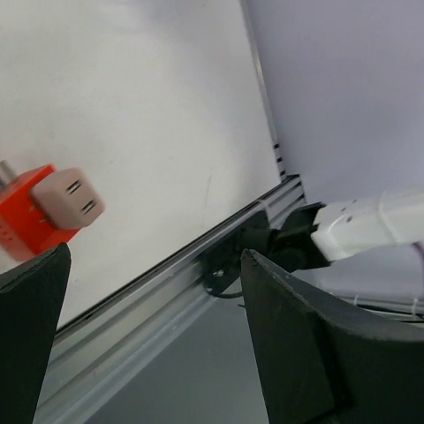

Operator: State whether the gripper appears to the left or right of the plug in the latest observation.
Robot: Right.
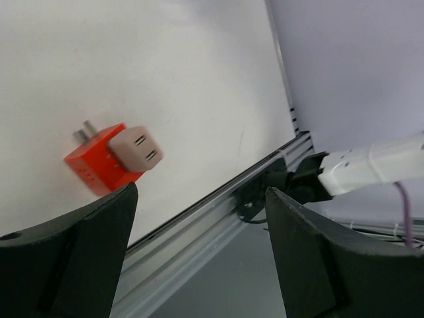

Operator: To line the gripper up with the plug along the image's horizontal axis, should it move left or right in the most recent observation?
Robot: Left.
